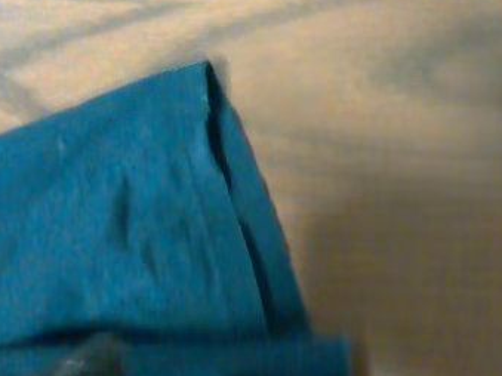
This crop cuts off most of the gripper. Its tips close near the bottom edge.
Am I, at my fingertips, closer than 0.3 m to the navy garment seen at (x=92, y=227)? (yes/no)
yes
